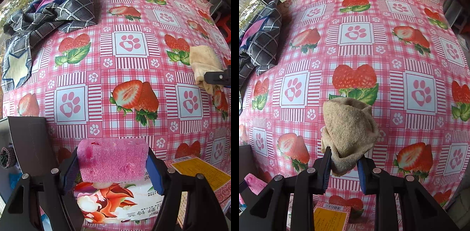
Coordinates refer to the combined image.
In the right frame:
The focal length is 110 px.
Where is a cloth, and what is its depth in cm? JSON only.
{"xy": [348, 128], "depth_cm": 9.2}
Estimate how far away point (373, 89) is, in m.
0.169
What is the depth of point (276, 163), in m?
0.216
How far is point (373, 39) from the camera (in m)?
0.164
